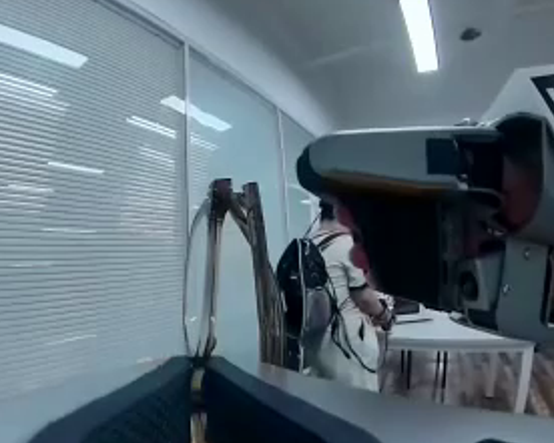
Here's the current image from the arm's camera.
Can you estimate how far the surface at (x=332, y=115) is from the surface at (x=446, y=11)? A rough figure will do. Use a full sentence. In the real scene, the surface at (x=446, y=11) and the surface at (x=332, y=115) are separated by 6 ft, point to point.
The surface at (x=332, y=115) or the surface at (x=282, y=81), which one's closer? Use a full sentence. Of the surface at (x=282, y=81) and the surface at (x=332, y=115), the lower depth value goes to the surface at (x=282, y=81).
Guess how far the surface at (x=446, y=11) is from the lens. A rough figure will do. Use a full sentence. The depth of the surface at (x=446, y=11) is 9 ft.
Say which is nearer to the lens: the surface at (x=83, y=93) or the surface at (x=398, y=9). Use a full sentence. In this photo, of the surface at (x=83, y=93) and the surface at (x=398, y=9), the one closer to the camera is the surface at (x=83, y=93).
If you measured straight from the surface at (x=282, y=81) to the surface at (x=306, y=219) with a ruler, what would you get? A rough figure will do. Use a full sentence. distance from the surface at (x=282, y=81) to the surface at (x=306, y=219) is roughly 4 ft
is the surface at (x=147, y=175) further away than 9 ft from cam
Answer yes or no. no
